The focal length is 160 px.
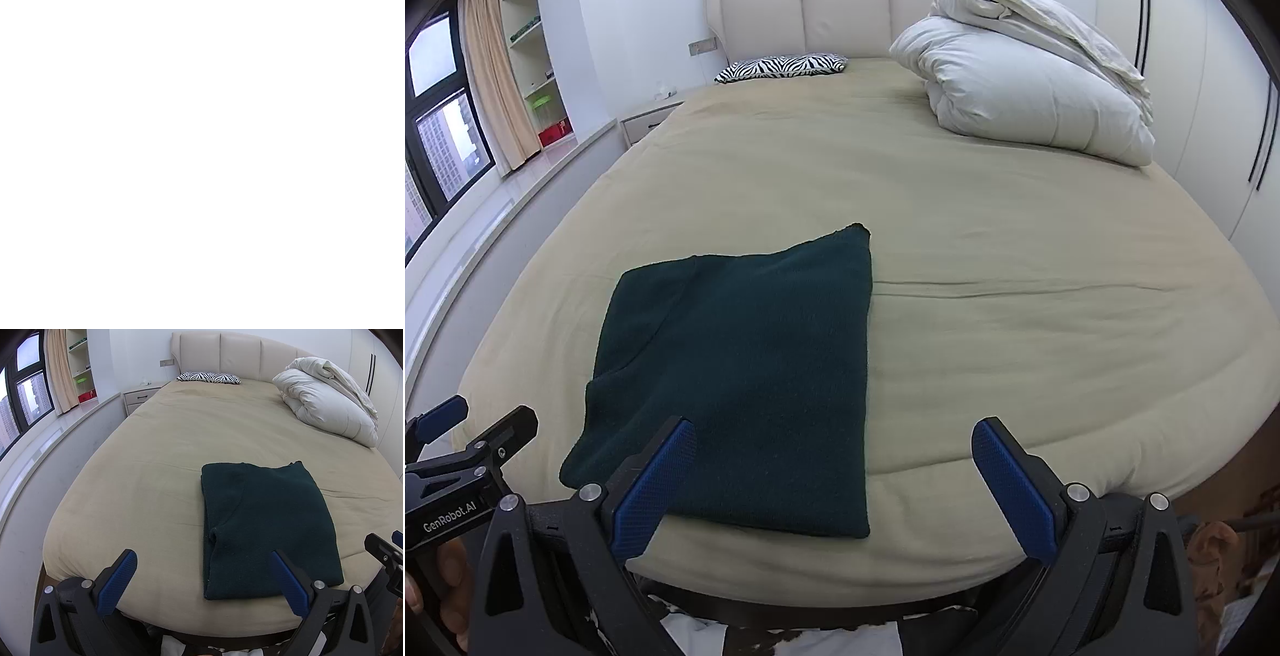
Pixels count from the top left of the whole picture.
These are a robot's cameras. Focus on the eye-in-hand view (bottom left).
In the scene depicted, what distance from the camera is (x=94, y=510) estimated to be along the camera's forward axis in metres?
0.279

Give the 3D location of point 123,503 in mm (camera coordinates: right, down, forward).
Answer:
(-154, 20, 289)

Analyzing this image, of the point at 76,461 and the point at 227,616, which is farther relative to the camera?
the point at 76,461

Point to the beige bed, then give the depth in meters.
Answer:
(155, 468), 0.355 meters

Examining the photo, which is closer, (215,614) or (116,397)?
(215,614)

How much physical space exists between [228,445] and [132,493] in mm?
286

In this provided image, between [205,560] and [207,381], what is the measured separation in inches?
60.72

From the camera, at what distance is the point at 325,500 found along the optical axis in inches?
12.04

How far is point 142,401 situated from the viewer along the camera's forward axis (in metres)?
1.566

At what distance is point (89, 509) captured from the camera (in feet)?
0.919

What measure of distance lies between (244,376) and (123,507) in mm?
1876

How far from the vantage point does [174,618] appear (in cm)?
16.3

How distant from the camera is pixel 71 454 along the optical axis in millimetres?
927

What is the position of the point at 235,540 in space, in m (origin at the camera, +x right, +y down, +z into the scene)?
(0.049, 0.068, 0.218)

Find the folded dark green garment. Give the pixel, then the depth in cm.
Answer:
(264, 531), 22.8 cm

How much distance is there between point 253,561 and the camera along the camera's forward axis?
7.67 inches

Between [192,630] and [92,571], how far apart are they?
182 millimetres

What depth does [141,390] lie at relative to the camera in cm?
147.5

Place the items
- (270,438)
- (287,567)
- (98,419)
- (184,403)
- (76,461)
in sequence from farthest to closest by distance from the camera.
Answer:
(98,419) → (76,461) → (184,403) → (270,438) → (287,567)
